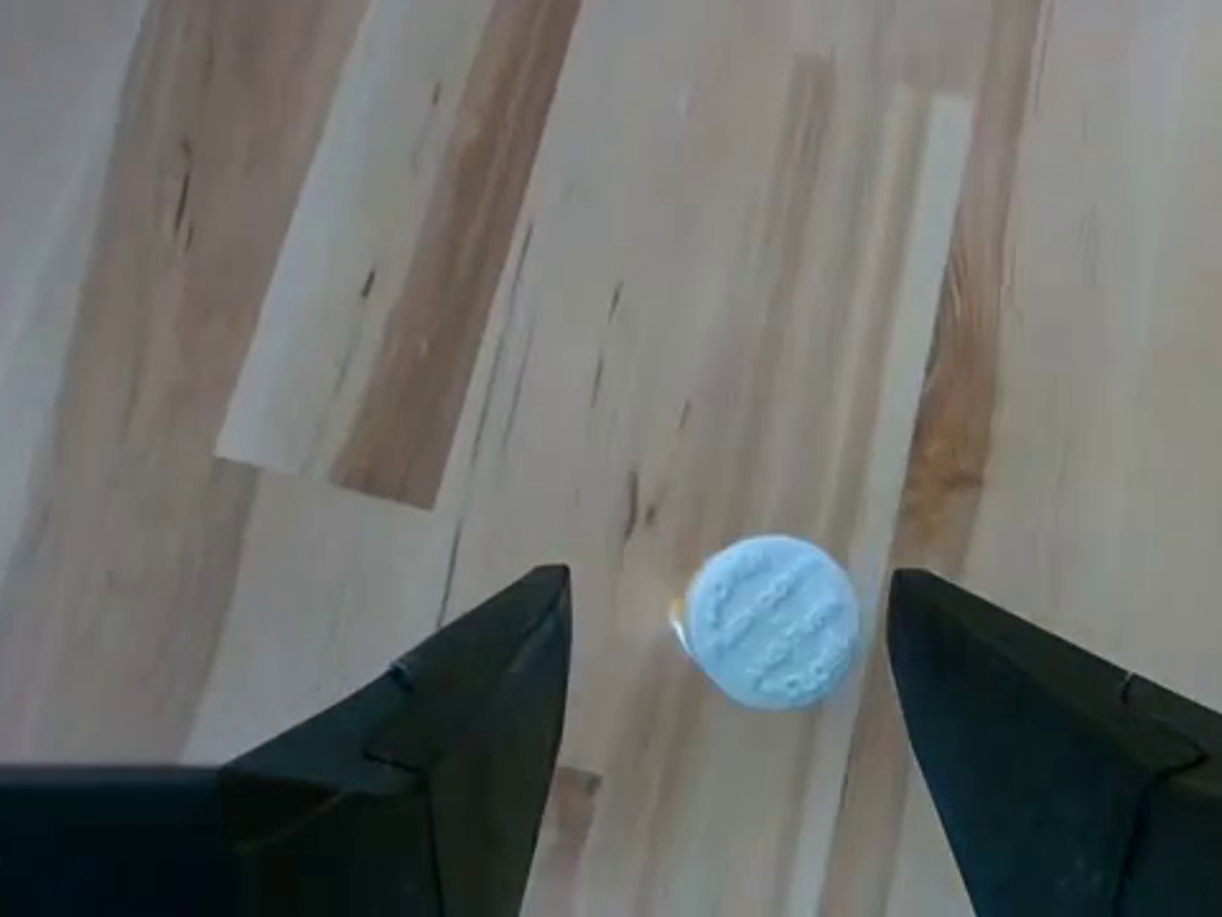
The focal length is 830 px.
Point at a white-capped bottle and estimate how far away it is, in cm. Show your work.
Location: (767, 620)
Opposite edges: (710, 558), (836, 684)
Span in pixels = √((836 - 710)² + (684 - 558)²) = 178 px
Real span ≈ 1.9 cm
Distance = focal length · real span / span in pixels = 830 · 1.9 / 178 = 8.9 cm
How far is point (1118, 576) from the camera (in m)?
0.164
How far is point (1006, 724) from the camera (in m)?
0.077
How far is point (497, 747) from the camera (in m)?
0.072
